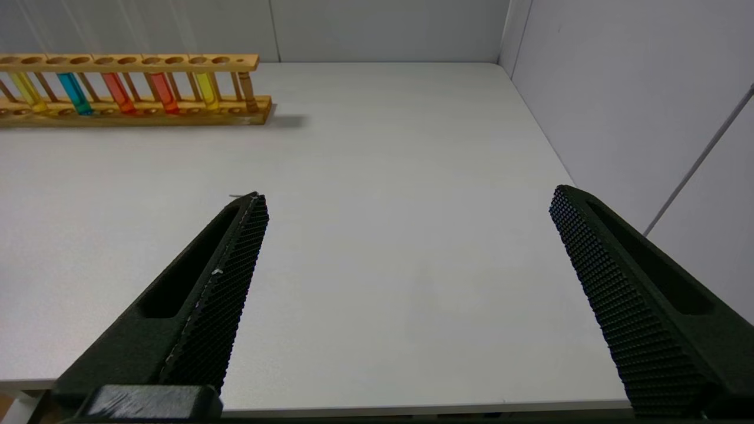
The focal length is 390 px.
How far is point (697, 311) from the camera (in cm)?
8.1
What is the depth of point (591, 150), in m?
0.470
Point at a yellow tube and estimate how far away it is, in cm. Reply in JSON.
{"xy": [206, 89], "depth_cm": 56.4}
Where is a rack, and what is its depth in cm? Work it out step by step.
Location: (146, 106)
Endpoints: (136, 55), (136, 125)
Size in the image = 125 − 55 = 70 px
True size ≈ 9.4 cm
Depth = focal length × true size / size in the image = 390 × 9.4 / 70 = 52.4 cm
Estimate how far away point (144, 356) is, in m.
0.061
